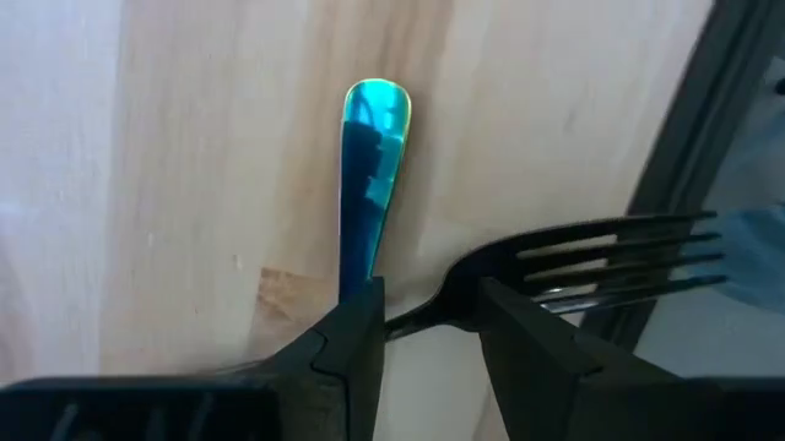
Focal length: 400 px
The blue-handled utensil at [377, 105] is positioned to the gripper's left.
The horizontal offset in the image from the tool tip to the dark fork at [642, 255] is 0.06 m to the right.
